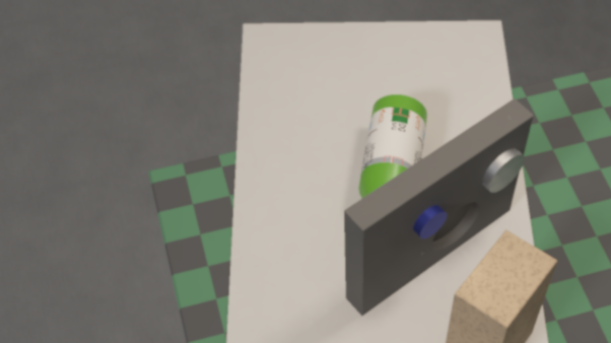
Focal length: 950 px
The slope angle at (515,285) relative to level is 0 degrees.
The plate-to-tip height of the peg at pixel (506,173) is 0.3 in.
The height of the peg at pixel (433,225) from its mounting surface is 0.3 in.
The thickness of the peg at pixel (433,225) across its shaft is 1.1 in.
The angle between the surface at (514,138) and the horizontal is 90 degrees.
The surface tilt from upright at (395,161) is 80 degrees.
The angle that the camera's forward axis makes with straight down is 36 degrees.
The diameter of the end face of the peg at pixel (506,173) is 1.5 in.
